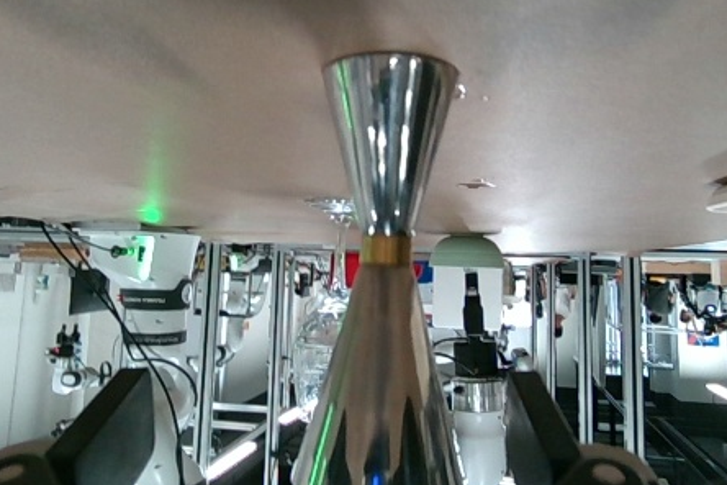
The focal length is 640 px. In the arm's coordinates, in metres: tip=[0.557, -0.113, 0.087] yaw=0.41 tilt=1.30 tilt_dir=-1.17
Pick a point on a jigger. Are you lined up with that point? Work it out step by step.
Jigger: pixel (385, 281)
Where the gripper would land if it went straight down: (328, 411)
Offset right in the image ≈ 0.015 m
Offset up in the image ≈ -0.005 m, ignoring height (the point only appears above the landing spot because of the viewpoint)
Image right, in the arm's axes = (cos(yaw), sin(yaw)) = (cos(0.41), sin(0.41)) = (0.917, 0.399)
Image up, in the arm's axes = (-sin(yaw), cos(yaw)) = (-0.399, 0.917)
Move = offset right × image right + offset up × image up = 0.015 × (0.917, 0.399) + (-0.005) × (-0.399, 0.917) = (0.016, 0.001) m
Goal = tip + move = (0.557, -0.113) + (0.016, 0.001) = (0.573, -0.112) m
Distance to move = √(0.016² + 0.001²) = 0.016 m
Lined up (within 0.02 m)? 0.016 < 0.02, so yes
